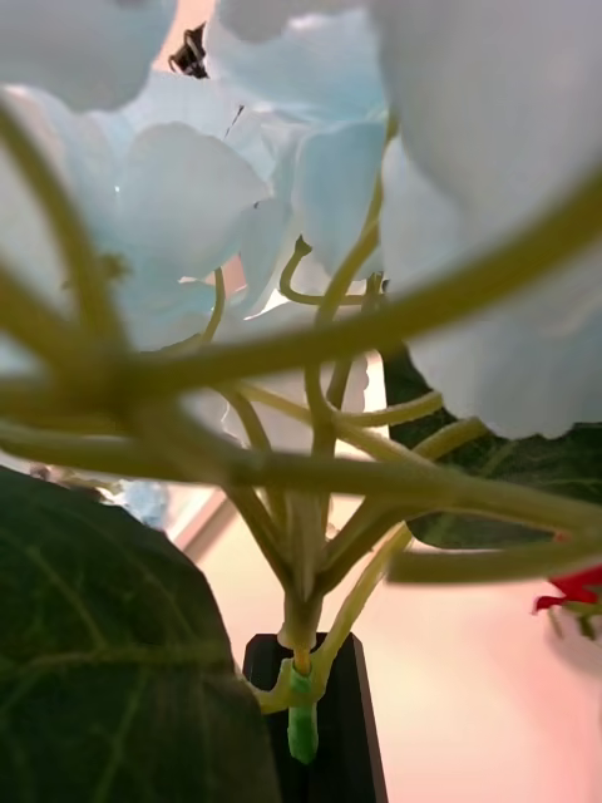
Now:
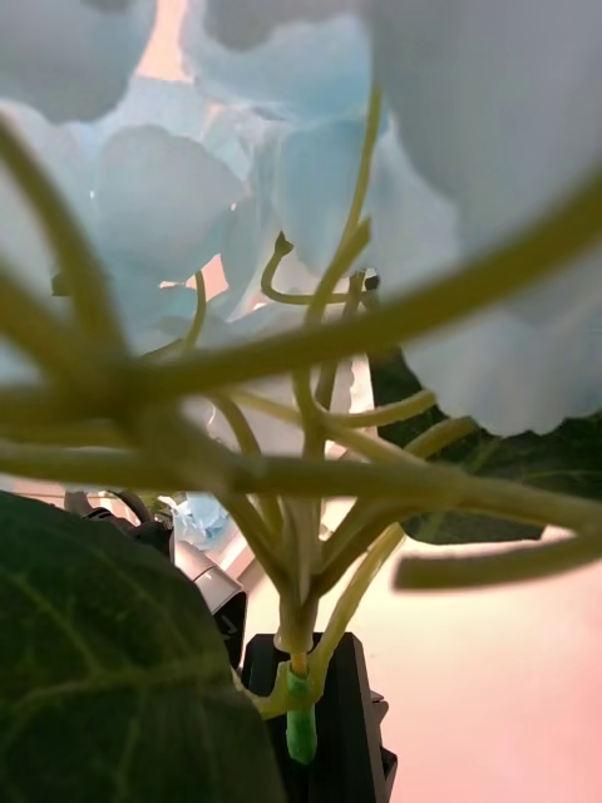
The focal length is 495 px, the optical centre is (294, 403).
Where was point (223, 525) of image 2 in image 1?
[160, 514]
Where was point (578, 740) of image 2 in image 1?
[462, 664]
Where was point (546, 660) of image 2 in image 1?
[440, 605]
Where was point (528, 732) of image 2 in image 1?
[425, 664]
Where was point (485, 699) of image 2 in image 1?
[392, 643]
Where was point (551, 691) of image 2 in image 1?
[443, 630]
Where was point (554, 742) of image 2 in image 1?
[445, 668]
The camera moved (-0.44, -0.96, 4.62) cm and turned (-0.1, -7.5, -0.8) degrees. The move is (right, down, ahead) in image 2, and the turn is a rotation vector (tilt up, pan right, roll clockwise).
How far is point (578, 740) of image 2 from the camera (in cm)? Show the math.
Match in image 1: (462, 664)
Lens distortion: too large to triangulate
Depth by eye ≈ 29.2 cm
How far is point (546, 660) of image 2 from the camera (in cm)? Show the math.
Match in image 1: (440, 605)
Lens distortion: small
Corrected for the turn = (440, 605) rotated by (0.1, 7.5, 0.8) degrees = (511, 616)
Shift in y = 616 - 660 = -44 px
Pixels from centre = 616 - 403 = 213 px
Depth = (focal length · move down - pixels from centre · move ahead) / shift = (495 · (-0.96) - 213 · 4.62) / (-44) = (-475.2 - 984.06) / (-44) = -1459.26 / (-44) = 33.2 cm
